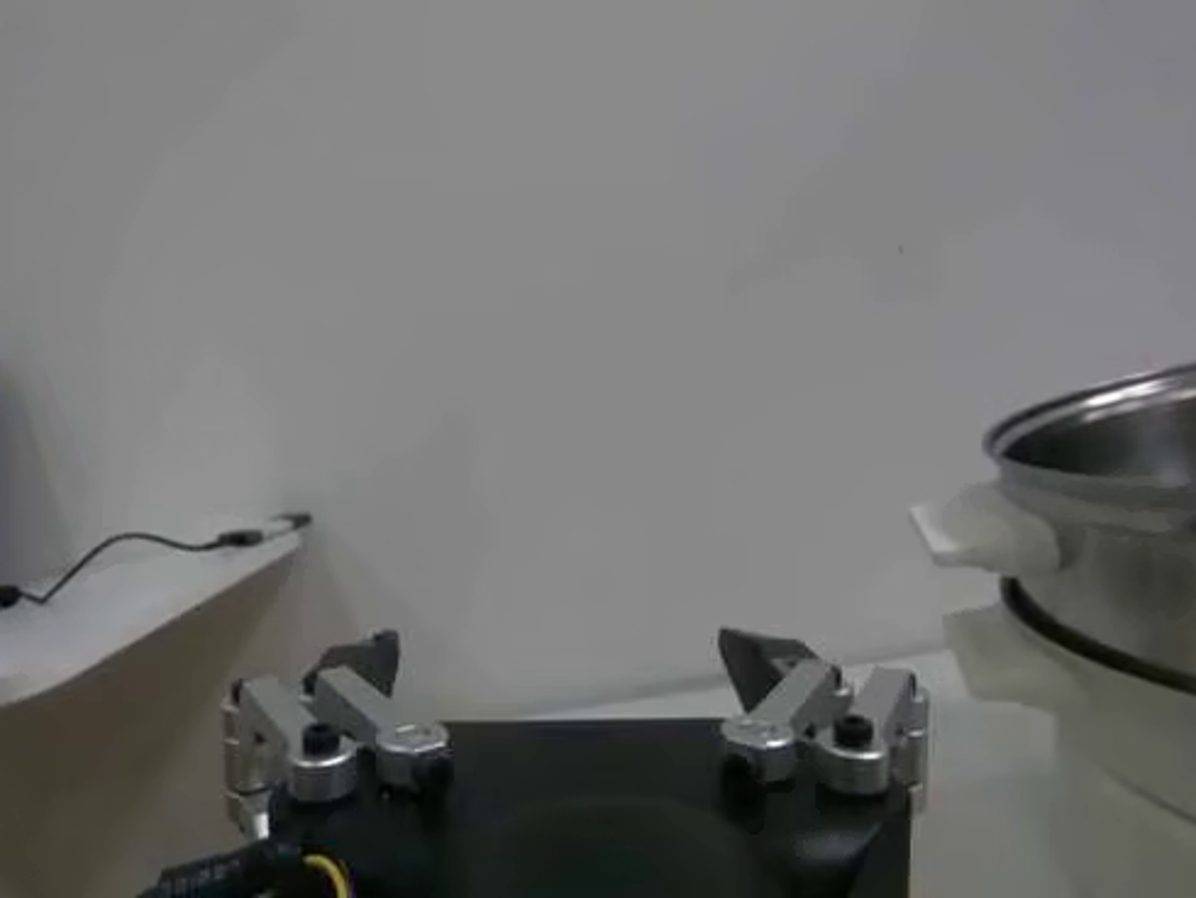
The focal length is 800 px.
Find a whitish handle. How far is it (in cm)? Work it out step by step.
Pixel: (977, 528)
Opposite edges: (916, 529), (1050, 529)
Span in the image = 1050 - 916 = 134 px
Physical span ~ 5.3 cm
Distance from the camera = focal length * physical span / span in the image = 800 * 5.3 / 134 = 31.6 cm
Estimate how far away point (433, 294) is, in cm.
68.9
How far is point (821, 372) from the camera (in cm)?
64.3
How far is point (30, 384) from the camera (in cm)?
77.2
